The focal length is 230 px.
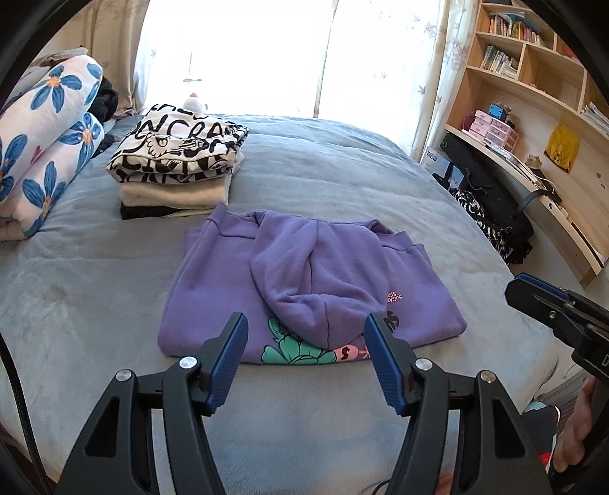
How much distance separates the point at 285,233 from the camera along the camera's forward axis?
0.388 m

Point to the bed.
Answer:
[95, 289]

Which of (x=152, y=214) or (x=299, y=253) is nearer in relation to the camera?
(x=299, y=253)

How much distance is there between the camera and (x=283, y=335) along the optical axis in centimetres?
29.6

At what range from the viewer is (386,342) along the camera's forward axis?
88mm

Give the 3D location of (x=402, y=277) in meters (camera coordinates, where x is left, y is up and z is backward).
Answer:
(-0.189, -0.035, -0.415)

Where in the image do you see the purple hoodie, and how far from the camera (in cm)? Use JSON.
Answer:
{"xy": [305, 274], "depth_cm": 36.0}

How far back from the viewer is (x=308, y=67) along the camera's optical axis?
95.0 centimetres

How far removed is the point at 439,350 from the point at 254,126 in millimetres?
1045

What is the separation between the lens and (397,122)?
3.881 feet

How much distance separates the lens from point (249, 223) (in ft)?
1.416

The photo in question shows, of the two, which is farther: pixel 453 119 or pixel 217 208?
pixel 453 119

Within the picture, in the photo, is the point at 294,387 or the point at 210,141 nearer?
the point at 294,387

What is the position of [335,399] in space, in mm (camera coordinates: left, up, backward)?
(-40, -174, -250)

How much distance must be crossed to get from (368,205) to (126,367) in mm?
644

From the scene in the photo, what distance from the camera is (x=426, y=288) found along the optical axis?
417mm

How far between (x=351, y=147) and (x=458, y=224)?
55.0 centimetres

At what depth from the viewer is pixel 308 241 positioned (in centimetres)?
38.7

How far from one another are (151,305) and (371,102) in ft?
4.693
